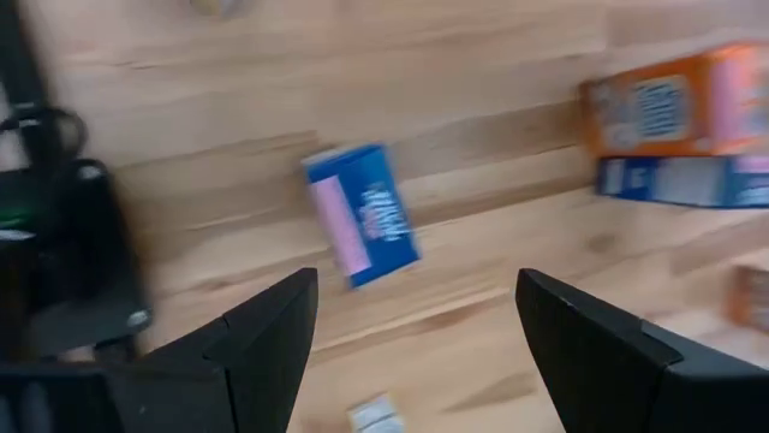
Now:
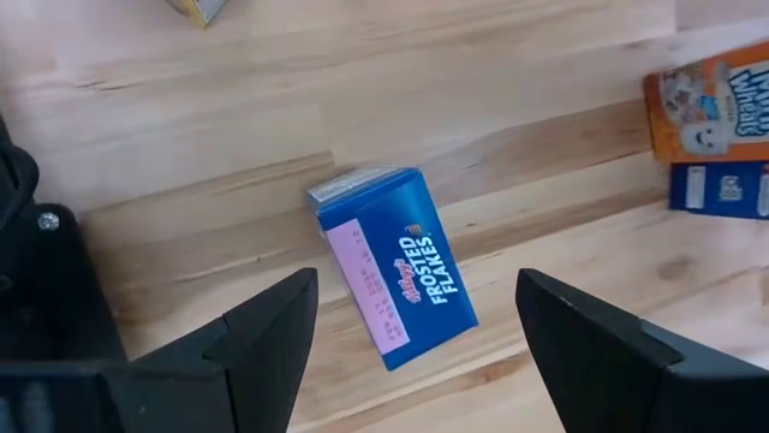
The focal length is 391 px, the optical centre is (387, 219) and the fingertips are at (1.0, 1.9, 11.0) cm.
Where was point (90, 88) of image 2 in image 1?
[123, 66]
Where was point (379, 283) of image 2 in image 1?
[351, 223]
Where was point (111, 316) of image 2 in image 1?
[131, 257]
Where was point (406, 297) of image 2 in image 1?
[370, 234]
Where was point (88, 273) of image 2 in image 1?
[116, 220]
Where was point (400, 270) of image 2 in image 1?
[366, 215]
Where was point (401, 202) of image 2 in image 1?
[371, 166]
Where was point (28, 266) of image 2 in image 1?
[68, 210]
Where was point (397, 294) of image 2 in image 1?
[363, 231]
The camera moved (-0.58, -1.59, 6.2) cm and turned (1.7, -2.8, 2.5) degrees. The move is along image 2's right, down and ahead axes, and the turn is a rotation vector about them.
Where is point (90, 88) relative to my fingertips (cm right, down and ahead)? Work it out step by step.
Match in image 1: (123, 66)
Lens distortion: small
With the camera's turn undone = (123, 66) rotated by (-1.7, 2.8, -2.5) degrees = (147, 94)
Disparity in x = 147 - 90 = 57 px
Pixels from centre = 147 - 387 = -240 px
Depth = (focal length * move right - pixels from centre * move ahead) / disparity = (391 * (-0.58) - (-240) * 6.2) / 57 = (-226.78 - (-1488)) / 57 = 1261.22 / 57 = 22.1 cm
Right of the camera ~ -17.0 cm
Down from the camera ~ -7.5 cm
Offset = (right, down, depth) - fingertips = (-17.0, -7.5, 22.1) - (1.0, 1.9, 11.0) = (-18.0, -9.4, 11.1) cm
If I closed now, would that point be between the fingertips? no
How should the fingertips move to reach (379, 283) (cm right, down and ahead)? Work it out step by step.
Match in image 1: (351, 223)
Lens distortion: small
With the camera's turn undone = (351, 223) rotated by (-1.7, 2.8, -2.5) degrees = (371, 236)
Disparity in y = 236 - 283 = -47 px
Pixels from centre = 236 - 219 = 17 px
Depth = (focal length * move down - pixels from centre * move ahead) / disparity = (391 * (-1.59) - 17 * 6.2) / (-47) = (-621.69 - 105.4) / (-47) = -727.09 / (-47) = 15.5 cm
Right of the camera = (x - centre x) * depth / focal length = (379 - 387) * 15.5 / 391 = -0.3 cm
Down from the camera = (y - centre y) * depth / focal length = (283 - 219) * 15.5 / 391 = 2.5 cm
Offset = (right, down, depth) - fingertips = (-0.3, 2.5, 15.5) - (1.0, 1.9, 11.0) = (-1.3, 0.6, 4.5) cm
If I closed now, would that point be between the fingertips? no
